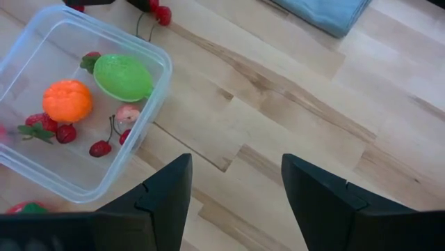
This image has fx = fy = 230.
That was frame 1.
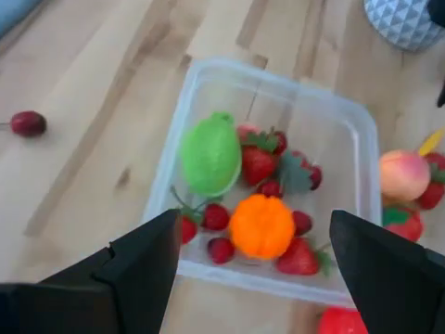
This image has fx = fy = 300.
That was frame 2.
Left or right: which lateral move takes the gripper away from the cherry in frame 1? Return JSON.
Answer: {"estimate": "right"}
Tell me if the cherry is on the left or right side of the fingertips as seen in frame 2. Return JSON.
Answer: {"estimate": "left"}
